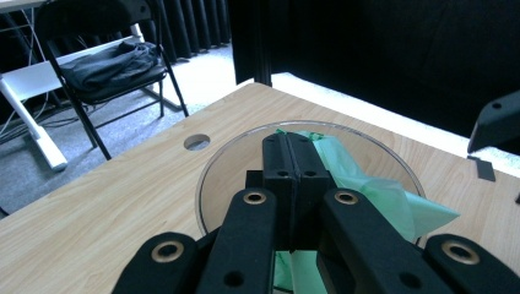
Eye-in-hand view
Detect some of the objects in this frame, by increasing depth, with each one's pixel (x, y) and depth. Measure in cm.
clear round bowl: [223, 175]; 23.7 cm
black folding chair: [97, 75]; 103.6 cm
black curtain: [433, 63]; 108.4 cm
white desk: [17, 86]; 136.1 cm
black curtain: [191, 28]; 225.0 cm

